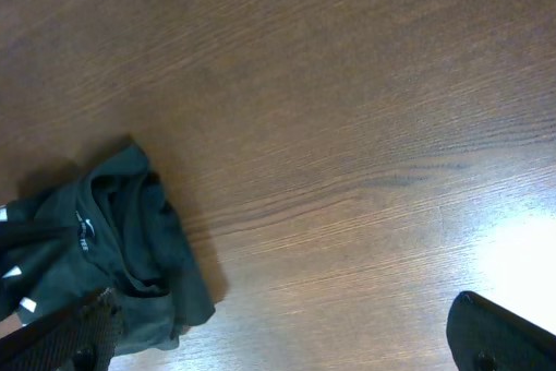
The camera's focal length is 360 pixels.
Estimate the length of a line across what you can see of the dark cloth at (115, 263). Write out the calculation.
True size ≈ 20.3 cm
Edge pixels: (18, 310), (182, 232)
Apparent size = √((182 - 18)² + (310 - 232)²) = 182 px
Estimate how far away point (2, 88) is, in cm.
39.0
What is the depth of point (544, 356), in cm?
6.2
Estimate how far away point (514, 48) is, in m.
0.284
